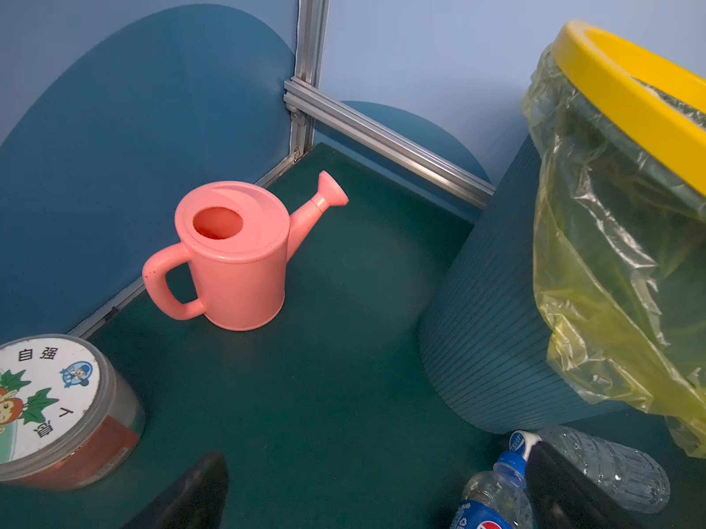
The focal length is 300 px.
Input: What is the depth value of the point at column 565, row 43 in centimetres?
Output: approx. 16.7 cm
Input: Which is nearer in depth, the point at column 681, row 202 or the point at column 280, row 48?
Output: the point at column 681, row 202
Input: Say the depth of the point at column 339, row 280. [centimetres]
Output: approx. 40.5 cm
